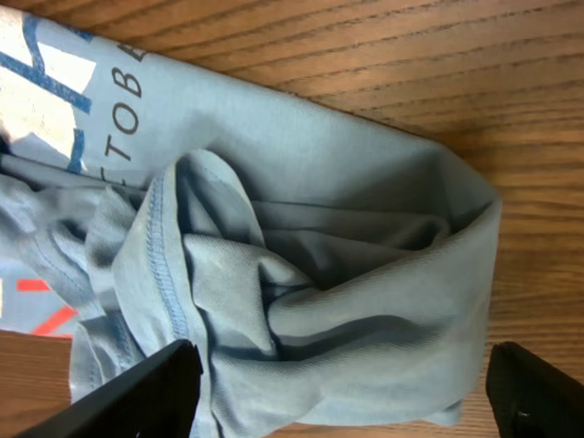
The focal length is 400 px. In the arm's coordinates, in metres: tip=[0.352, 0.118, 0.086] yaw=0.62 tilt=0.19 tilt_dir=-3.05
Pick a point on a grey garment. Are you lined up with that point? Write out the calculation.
Grey garment: pixel (326, 297)
Going straight down, the gripper lands at: (374, 242)
Gap right in the picture: about -0.014 m
Gap up in the picture: about -0.013 m
Picture right, in the arm's axes = (cos(yaw), sin(yaw)) = (cos(0.62), sin(0.62)) = (0.814, 0.581)
Picture up, in the arm's axes = (-sin(yaw), cos(yaw)) = (-0.581, 0.814)
Move = gap right * picture right + gap up * picture up = -0.014 * (0.814, 0.581) + (-0.013) * (-0.581, 0.814) = (-0.004, -0.019) m
Target = tip + move = (0.352, 0.118) + (-0.004, -0.019) = (0.348, 0.099) m
Length of the move = sqrt((-0.004)^2 + (-0.019)^2) = 0.019 m
Lined up (within 0.02 m)? 0.019 < 0.02, so yes
